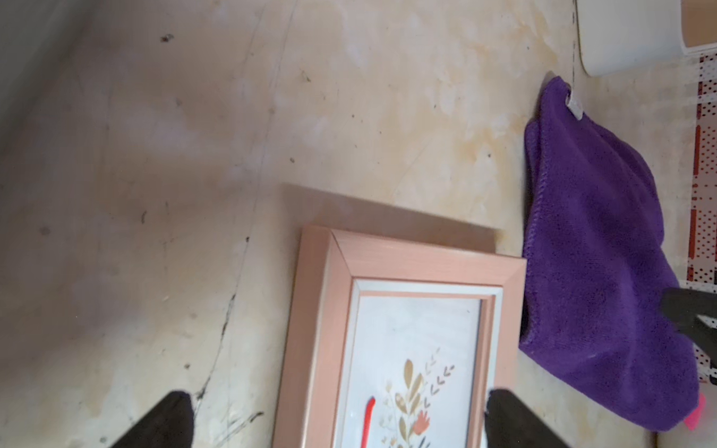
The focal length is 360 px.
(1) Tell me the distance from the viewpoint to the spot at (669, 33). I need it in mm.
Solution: 253 mm
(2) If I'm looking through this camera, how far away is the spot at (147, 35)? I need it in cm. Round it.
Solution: 11 cm
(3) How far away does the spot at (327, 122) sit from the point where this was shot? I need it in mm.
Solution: 153 mm
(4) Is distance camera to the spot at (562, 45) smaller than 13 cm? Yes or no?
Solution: no
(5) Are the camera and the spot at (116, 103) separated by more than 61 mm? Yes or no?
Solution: yes
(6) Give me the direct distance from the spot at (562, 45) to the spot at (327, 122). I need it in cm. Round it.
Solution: 23 cm
